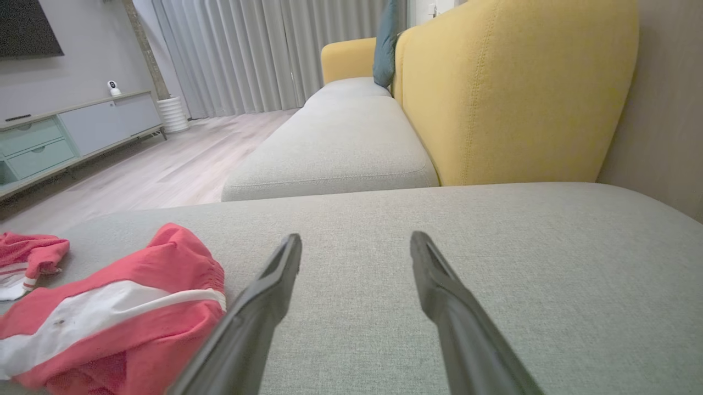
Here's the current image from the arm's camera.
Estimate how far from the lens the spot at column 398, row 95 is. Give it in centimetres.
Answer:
159.8 cm
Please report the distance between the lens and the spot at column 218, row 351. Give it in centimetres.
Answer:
6.1 cm
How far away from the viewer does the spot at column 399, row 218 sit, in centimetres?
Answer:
37.6 cm
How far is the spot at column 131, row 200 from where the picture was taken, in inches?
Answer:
60.3 in
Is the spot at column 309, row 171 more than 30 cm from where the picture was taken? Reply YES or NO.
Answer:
YES
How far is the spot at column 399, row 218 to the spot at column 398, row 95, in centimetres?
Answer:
144.1 cm
